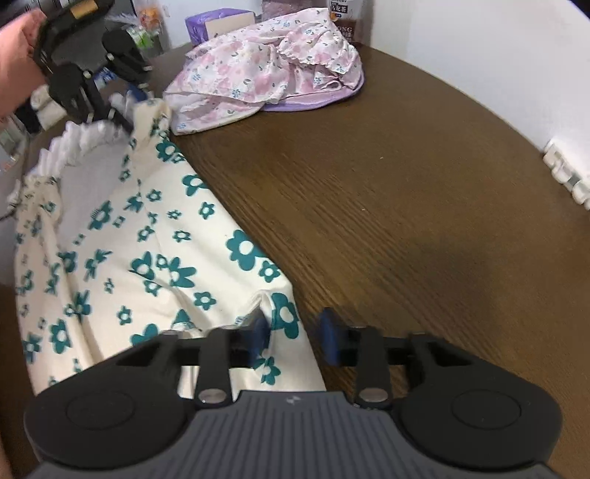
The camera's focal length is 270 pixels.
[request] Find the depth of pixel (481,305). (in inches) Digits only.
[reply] 6.6
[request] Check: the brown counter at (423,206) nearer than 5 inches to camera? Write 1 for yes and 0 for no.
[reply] 0
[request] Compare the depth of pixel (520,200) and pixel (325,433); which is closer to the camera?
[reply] pixel (325,433)
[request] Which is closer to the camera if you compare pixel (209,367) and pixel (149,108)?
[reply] pixel (209,367)
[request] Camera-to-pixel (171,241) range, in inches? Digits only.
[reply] 7.7
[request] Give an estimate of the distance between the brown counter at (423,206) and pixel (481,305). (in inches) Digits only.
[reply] 3.7
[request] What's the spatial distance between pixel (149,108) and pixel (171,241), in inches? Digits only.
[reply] 6.9
